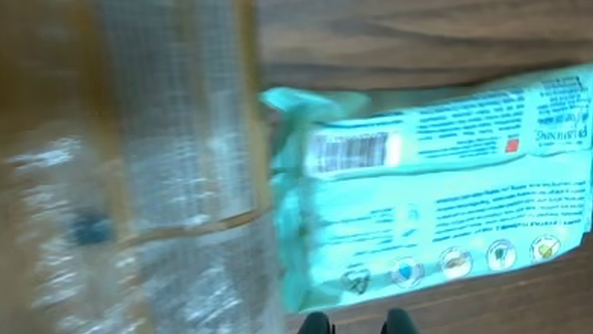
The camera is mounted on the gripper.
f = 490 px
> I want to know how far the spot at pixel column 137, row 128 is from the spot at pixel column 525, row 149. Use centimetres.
12.8 cm
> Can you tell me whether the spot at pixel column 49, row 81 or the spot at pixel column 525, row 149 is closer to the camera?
the spot at pixel column 49, row 81
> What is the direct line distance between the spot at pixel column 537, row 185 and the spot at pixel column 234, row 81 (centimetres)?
11.8 cm or so.
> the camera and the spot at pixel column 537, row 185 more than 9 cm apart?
Yes.
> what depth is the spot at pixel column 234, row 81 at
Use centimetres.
Estimated at 13.0 cm.
